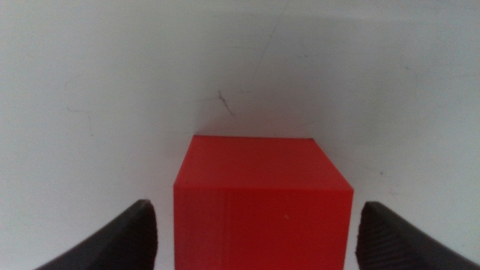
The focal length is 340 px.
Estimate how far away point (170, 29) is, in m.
0.131
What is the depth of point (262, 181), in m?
0.099
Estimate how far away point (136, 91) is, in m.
0.135
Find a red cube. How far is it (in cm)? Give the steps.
Position in the image: (264, 192)
Edges: (174, 202), (351, 202)
Span in pixels = 351 - 174 = 177 px
Real span ≈ 5.4 cm
Depth = focal length × real span / span in pixels = 340 × 5.4 / 177 = 10.4 cm
